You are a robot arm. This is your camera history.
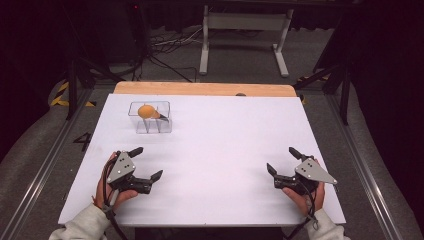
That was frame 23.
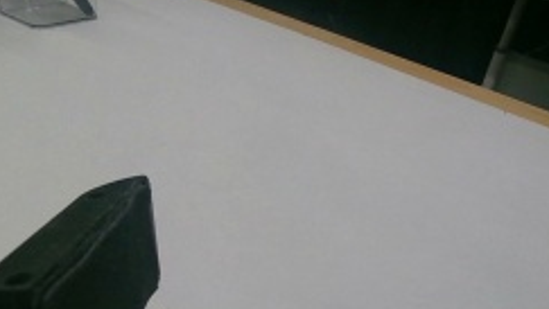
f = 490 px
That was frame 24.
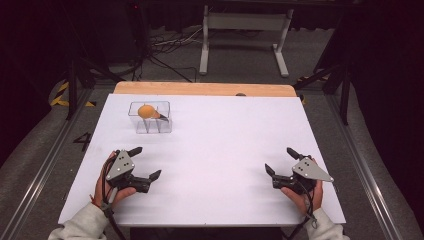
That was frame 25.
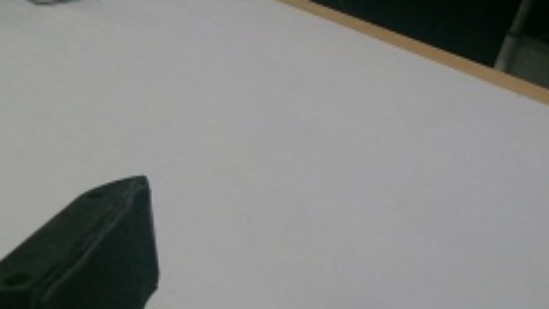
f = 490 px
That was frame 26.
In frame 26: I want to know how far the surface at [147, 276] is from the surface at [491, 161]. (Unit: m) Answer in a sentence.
The straight-line distance between the surface at [147, 276] and the surface at [491, 161] is 0.251 m.
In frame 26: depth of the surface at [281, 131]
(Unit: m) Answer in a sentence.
The z-distance from the camera to the surface at [281, 131] is 0.282 m.
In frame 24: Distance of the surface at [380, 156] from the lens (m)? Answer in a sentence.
The depth of the surface at [380, 156] is 0.301 m.
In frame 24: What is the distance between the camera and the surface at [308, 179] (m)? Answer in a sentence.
Along the camera's viewing axis, the surface at [308, 179] is 0.269 m out.
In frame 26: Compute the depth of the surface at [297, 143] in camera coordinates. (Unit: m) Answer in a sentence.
Along the camera's viewing axis, the surface at [297, 143] is 0.273 m out.
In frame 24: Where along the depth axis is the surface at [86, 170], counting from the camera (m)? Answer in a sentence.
The surface at [86, 170] is at a depth of 0.250 m.
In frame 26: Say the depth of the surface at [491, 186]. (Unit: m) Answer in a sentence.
The range from the camera to the surface at [491, 186] is 0.263 m.
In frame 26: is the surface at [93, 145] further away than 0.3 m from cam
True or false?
false
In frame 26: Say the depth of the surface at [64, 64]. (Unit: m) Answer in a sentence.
The surface at [64, 64] appears at a camera distance of 0.313 m.
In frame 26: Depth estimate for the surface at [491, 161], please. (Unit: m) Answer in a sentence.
Along the camera's viewing axis, the surface at [491, 161] is 0.287 m out.
